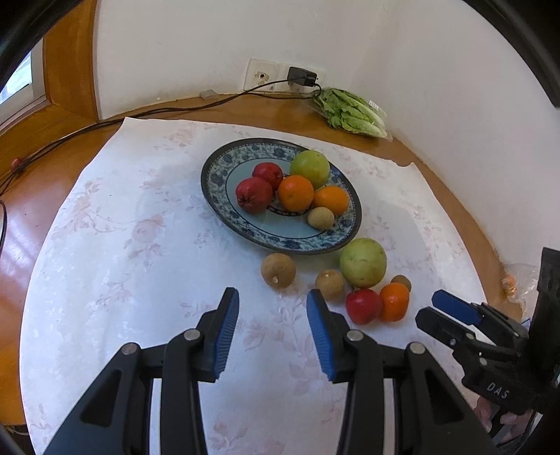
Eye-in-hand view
Give your best guess for how wide the small brown round fruit at [277, 267] is.
~26 millimetres
If you measured straight from the blue-patterned plate at [279, 229] to the orange at [296, 191] with a ruler, what would you get?
~38 millimetres
Estimate the camera's range to the green fruit at [362, 258].
~159 millimetres
